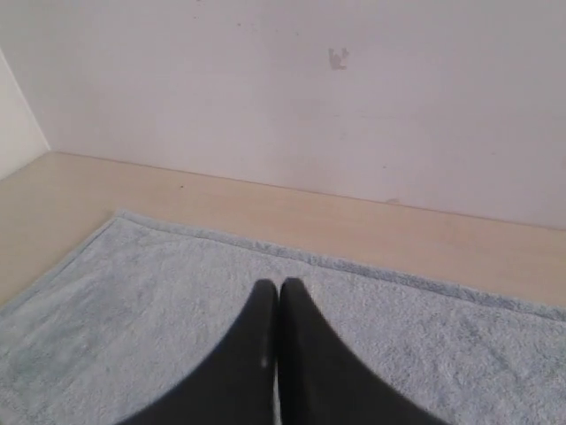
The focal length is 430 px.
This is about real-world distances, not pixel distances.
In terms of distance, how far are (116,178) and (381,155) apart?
55.9 cm

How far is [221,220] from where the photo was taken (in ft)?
2.383

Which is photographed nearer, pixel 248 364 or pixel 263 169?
pixel 248 364

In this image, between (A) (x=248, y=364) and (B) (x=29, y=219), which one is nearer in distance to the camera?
(A) (x=248, y=364)

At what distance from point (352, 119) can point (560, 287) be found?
33.4cm

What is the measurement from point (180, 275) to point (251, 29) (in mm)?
366

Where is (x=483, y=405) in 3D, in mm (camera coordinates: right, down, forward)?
(190, 197, 414)

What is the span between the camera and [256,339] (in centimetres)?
8.4

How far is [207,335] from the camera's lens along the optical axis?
0.531 meters

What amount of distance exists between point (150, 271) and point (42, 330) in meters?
0.153

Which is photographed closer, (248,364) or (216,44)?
(248,364)

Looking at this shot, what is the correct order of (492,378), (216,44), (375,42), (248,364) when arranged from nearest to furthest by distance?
(248,364) → (492,378) → (375,42) → (216,44)

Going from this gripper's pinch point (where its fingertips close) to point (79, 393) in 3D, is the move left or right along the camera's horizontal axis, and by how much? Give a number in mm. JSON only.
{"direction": "left", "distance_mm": 225}

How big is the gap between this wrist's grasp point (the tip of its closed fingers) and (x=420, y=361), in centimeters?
39.6

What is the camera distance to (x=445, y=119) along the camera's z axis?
57.4 centimetres

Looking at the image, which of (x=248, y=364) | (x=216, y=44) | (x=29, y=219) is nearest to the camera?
(x=248, y=364)

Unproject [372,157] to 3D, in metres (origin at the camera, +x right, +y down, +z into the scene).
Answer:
(0.138, -0.059, 0.659)

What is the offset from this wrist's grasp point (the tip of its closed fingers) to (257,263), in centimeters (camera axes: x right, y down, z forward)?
(-3.3, 6.4, 50.4)

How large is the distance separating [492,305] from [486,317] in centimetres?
1.9

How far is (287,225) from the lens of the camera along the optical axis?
690 millimetres

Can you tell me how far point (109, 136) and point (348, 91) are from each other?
557mm

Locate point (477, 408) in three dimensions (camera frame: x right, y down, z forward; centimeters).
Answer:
(18.3, 19.9, 41.2)

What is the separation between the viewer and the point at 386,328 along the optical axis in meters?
0.501

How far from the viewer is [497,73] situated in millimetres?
514

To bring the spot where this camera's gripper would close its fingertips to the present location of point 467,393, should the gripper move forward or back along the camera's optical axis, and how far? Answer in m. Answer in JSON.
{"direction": "forward", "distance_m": 0.305}

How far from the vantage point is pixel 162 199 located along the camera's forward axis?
0.813 m

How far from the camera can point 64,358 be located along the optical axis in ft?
1.757
